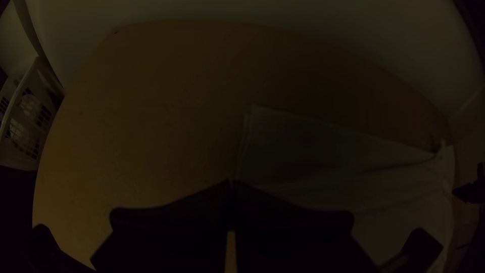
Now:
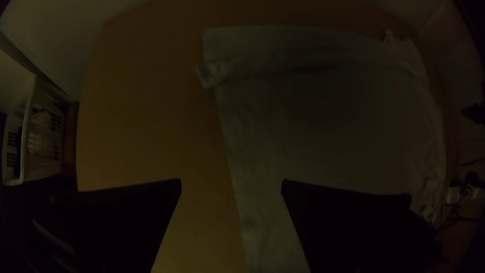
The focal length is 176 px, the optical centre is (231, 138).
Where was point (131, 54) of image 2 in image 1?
[122, 97]
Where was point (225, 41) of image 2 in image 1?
[279, 134]
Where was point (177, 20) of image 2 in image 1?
[208, 62]
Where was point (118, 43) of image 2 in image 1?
[115, 67]
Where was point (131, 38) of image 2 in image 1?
[132, 66]
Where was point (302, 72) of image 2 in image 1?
[366, 214]
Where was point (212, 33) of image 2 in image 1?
[260, 109]
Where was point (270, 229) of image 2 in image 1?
out of view
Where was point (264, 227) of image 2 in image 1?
out of view
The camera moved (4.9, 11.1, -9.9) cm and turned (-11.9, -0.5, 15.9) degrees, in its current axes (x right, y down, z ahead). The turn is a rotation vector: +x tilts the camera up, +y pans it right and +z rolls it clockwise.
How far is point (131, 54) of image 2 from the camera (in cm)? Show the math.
Same point in image 1: (122, 97)
Lens distortion: too large to triangulate
Depth ~ 26.0 cm
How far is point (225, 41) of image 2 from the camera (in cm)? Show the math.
Same point in image 1: (279, 134)
Lens distortion: too large to triangulate
Depth ~ 25.6 cm
